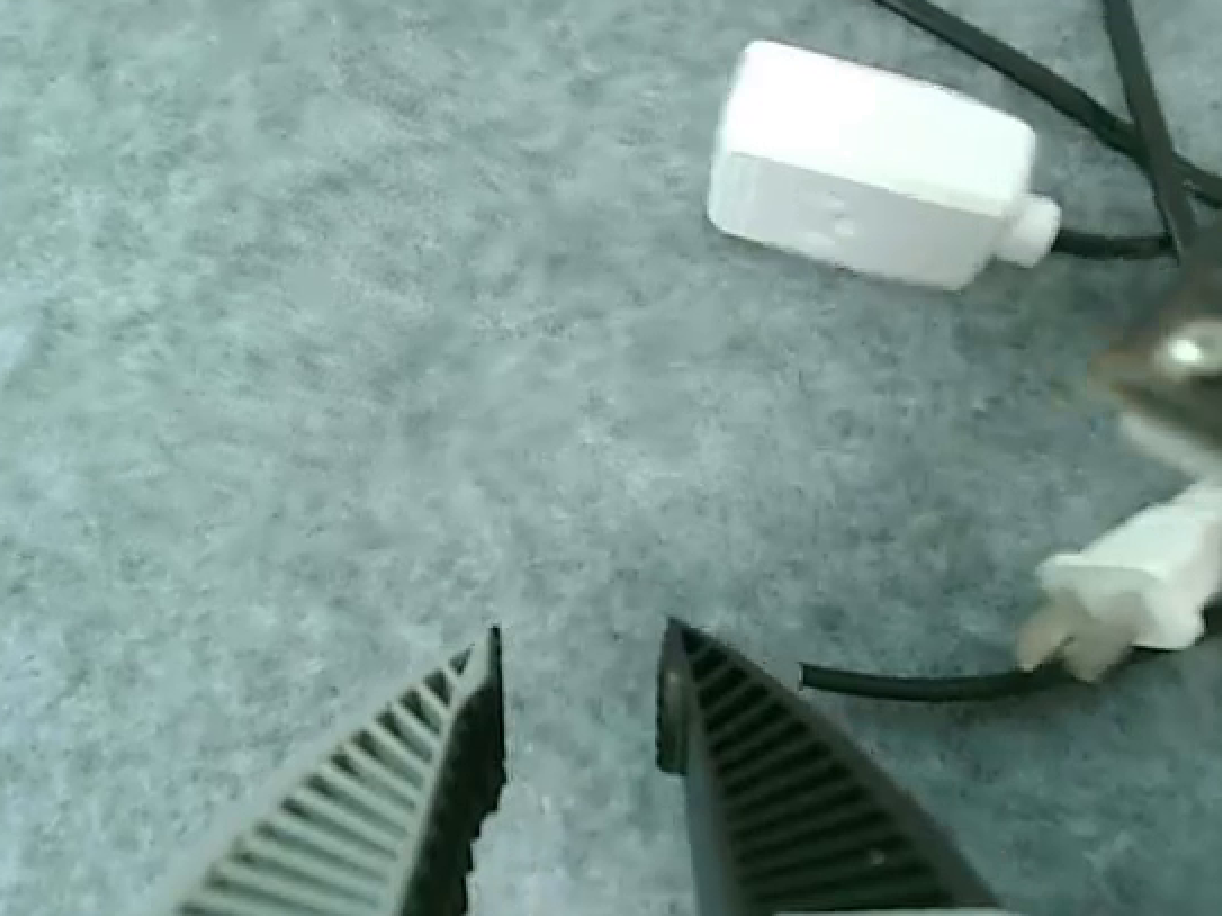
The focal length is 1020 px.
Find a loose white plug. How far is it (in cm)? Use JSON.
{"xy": [1135, 597], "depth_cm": 13.8}
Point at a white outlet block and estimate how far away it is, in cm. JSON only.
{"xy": [872, 163], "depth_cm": 14.7}
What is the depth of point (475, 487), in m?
0.161
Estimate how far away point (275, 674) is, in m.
0.156
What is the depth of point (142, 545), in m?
0.163
